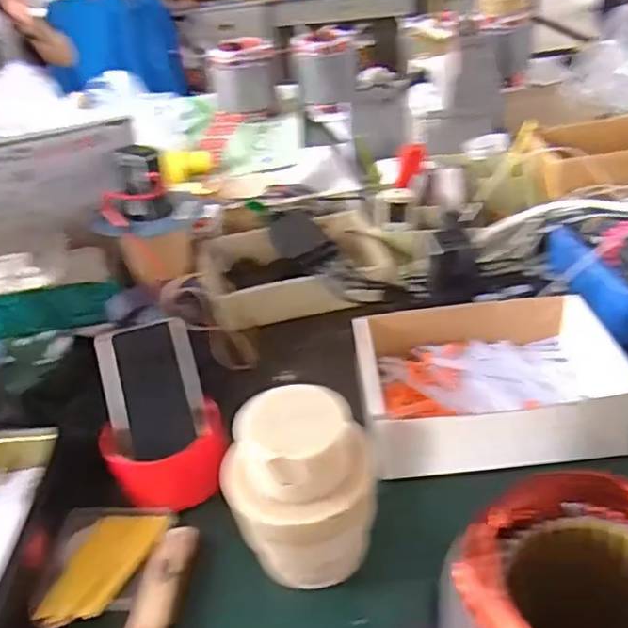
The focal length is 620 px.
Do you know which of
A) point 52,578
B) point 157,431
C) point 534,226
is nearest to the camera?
point 52,578

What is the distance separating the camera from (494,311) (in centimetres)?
71.3

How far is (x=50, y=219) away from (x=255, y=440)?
22.70 inches

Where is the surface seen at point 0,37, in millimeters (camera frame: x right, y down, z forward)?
(-1003, -885, 2028)

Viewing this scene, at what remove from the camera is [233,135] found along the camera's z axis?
1.531 metres

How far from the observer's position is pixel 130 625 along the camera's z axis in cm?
47.3

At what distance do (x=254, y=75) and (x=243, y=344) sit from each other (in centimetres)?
103.0

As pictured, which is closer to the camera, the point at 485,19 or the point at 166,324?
the point at 166,324

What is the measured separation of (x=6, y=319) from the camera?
85.7 centimetres

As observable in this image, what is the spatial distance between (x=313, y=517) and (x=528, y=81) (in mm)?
1457

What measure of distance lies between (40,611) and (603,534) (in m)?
0.426

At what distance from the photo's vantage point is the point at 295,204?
104.4 cm

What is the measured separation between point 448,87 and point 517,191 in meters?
0.231

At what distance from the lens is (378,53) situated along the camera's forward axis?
1.670m

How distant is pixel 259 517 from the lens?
0.467 metres

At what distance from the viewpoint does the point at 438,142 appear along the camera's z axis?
1.077 metres

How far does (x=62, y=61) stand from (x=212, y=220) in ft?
4.905

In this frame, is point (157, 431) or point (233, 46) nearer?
point (157, 431)

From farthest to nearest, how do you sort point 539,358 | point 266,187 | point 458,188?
point 266,187 → point 458,188 → point 539,358

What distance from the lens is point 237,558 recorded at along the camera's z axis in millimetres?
539

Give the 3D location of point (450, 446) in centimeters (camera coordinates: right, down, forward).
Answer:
(12.6, 12.3, 57.2)

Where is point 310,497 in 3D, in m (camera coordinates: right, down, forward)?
(-0.003, 0.132, 0.445)

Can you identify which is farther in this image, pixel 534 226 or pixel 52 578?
pixel 534 226
